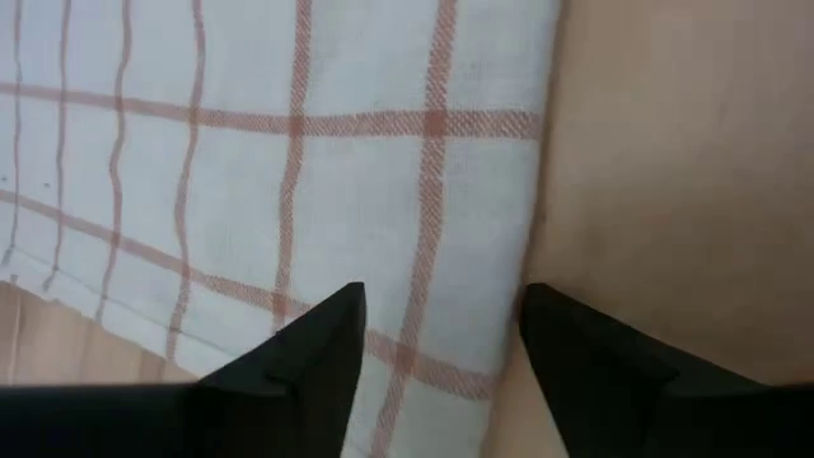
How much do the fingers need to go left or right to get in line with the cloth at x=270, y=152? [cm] 6.2 left
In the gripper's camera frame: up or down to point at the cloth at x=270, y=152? up
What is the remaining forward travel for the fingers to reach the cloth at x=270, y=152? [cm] 5.7
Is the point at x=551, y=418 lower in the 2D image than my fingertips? yes
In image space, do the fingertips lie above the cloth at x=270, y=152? no
